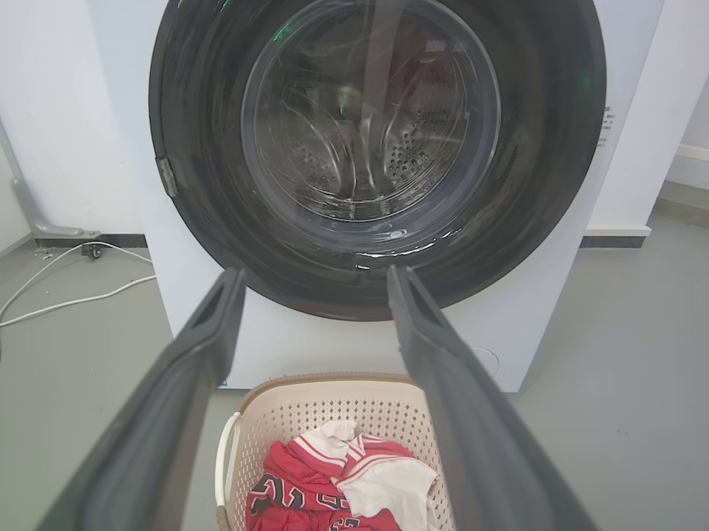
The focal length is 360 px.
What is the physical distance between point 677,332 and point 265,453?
0.968 metres

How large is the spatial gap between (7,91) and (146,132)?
0.937 m

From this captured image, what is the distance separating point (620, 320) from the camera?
926 mm

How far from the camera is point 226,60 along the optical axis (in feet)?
1.238

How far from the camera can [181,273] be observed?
525 millimetres

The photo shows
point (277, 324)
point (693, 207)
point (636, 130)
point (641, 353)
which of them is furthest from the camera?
point (693, 207)

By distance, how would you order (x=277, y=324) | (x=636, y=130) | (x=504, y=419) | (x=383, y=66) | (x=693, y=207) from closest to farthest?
(x=504, y=419) < (x=383, y=66) < (x=277, y=324) < (x=636, y=130) < (x=693, y=207)

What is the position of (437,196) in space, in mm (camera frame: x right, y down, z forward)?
(114, -97, 515)

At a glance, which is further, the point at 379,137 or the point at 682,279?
the point at 682,279

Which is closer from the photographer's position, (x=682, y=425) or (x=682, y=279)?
(x=682, y=425)

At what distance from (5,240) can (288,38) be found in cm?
117.5

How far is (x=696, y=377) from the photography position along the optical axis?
773 millimetres

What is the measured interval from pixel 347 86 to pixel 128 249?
3.456 feet

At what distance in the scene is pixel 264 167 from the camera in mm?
475

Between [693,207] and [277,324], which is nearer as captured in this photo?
[277,324]

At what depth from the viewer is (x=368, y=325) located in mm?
588

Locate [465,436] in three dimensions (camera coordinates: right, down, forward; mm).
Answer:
(19, 29, 63)

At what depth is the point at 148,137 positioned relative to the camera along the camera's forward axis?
412 mm

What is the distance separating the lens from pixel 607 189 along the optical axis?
1133mm

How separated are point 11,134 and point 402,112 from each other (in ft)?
3.957

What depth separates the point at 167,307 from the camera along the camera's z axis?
55.7cm

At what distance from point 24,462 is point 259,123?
2.256ft

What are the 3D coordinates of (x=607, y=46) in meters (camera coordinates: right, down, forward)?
(0.272, -0.236, 0.392)
